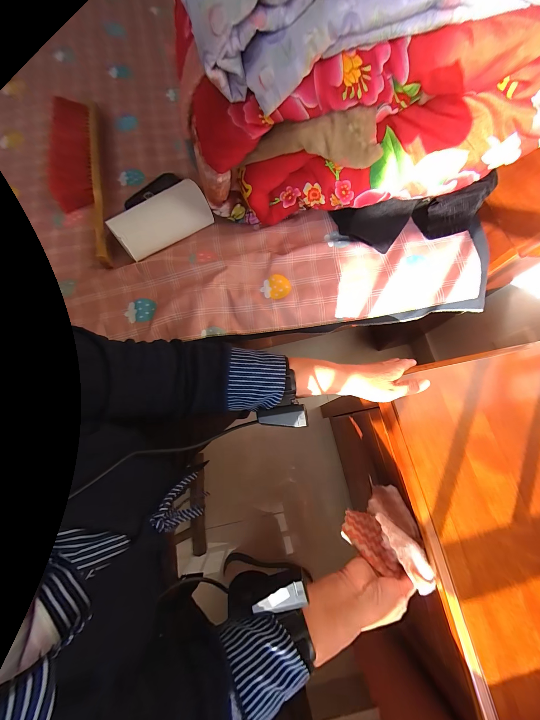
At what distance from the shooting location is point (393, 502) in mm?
414

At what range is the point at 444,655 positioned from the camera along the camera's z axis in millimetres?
377

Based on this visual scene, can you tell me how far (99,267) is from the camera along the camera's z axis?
1.405ft

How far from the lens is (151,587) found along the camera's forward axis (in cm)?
25.5

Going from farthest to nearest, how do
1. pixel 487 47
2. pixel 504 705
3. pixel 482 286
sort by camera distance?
pixel 482 286
pixel 504 705
pixel 487 47

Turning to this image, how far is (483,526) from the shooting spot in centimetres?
33.8

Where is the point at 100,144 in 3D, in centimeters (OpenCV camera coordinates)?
(-34.7, -44.0, 51.0)

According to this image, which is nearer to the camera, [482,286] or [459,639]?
[459,639]

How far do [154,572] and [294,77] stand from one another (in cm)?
53.2

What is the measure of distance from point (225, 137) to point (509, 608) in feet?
2.270

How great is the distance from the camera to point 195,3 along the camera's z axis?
0.831 ft

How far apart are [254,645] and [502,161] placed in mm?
686

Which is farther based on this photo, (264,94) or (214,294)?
(214,294)

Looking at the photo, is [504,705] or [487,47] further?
[504,705]

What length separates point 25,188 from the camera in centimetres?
47.9

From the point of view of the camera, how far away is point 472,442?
36.6cm

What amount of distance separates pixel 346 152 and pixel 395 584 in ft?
1.865

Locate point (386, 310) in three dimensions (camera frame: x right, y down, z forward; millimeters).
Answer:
(198, -84, 425)

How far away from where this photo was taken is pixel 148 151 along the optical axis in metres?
0.524

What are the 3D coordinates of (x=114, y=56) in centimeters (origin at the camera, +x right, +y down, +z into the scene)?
(-36.3, -70.8, 58.3)

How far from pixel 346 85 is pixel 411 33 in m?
0.068

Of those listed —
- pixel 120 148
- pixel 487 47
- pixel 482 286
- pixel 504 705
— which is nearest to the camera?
pixel 487 47

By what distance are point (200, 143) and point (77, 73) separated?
51.7 cm
